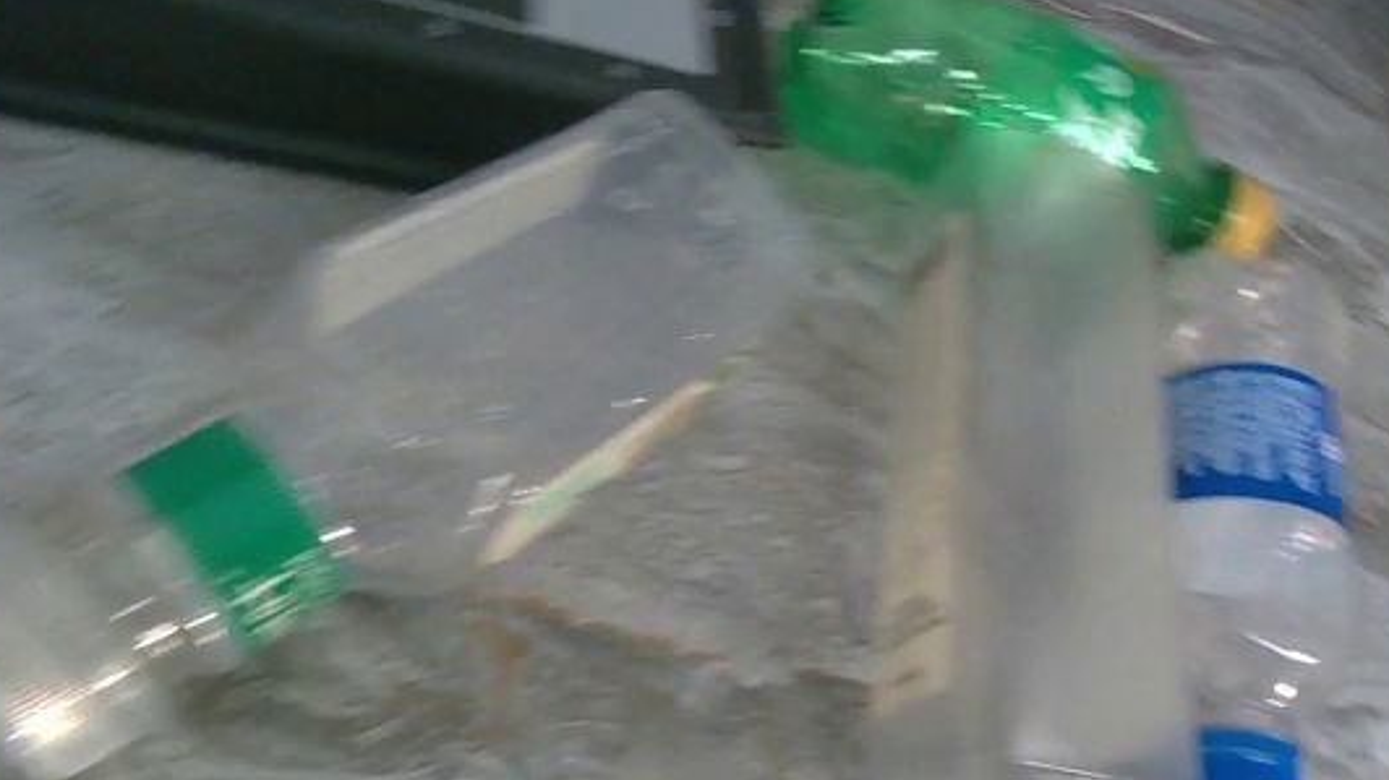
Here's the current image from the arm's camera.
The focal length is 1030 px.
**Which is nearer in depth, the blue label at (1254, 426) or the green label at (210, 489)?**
The green label.

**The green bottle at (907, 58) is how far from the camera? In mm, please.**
271 mm.

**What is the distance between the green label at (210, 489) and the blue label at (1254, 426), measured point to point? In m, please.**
0.228 m.

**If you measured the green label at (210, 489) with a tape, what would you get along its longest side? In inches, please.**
1.3 in.

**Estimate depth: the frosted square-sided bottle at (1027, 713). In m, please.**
0.193 m.

